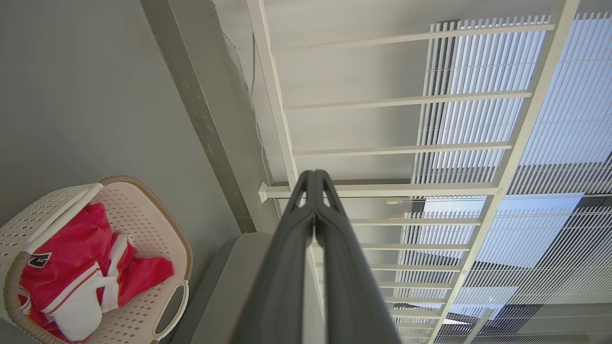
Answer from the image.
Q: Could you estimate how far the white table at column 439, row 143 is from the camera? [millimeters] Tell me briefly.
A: I can't spot any white table.
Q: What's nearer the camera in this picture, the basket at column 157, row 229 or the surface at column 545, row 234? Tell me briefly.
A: The basket at column 157, row 229 is nearer the lens.
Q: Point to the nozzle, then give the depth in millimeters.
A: The camera can't see the nozzle from here.
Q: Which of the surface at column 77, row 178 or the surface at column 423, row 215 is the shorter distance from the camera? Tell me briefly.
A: The surface at column 77, row 178 sits closer.
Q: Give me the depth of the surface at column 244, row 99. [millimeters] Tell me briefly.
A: The camera is 937 mm from the surface at column 244, row 99.
